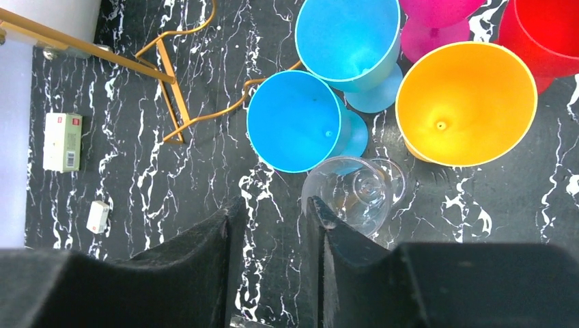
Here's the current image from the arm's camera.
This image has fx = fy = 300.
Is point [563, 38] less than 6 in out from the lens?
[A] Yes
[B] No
[B]
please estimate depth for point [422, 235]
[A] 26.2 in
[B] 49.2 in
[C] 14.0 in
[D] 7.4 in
[C]
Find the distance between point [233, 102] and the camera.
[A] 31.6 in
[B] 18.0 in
[B]
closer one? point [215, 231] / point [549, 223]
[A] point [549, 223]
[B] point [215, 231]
[B]
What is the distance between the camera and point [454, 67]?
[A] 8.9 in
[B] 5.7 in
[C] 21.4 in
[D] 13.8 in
[A]
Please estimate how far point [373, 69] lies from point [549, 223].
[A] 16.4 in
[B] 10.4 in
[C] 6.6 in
[B]
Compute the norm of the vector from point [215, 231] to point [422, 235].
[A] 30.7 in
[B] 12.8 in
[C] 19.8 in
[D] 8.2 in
[B]
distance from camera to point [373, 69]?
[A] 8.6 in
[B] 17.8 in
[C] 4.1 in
[A]
